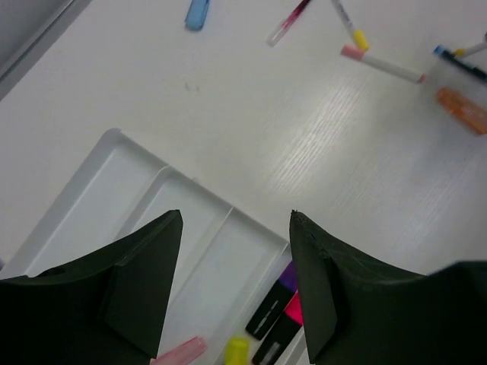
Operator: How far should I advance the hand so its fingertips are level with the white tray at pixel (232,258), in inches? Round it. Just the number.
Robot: 4
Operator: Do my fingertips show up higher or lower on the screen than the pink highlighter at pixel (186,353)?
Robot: higher
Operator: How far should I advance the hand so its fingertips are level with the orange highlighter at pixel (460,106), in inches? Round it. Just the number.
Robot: 10
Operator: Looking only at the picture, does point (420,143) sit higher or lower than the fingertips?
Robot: higher
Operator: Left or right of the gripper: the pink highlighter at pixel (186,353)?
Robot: left
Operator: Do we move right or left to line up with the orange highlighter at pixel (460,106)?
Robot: right
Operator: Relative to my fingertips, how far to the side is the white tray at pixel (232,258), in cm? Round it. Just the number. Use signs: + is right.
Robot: -1
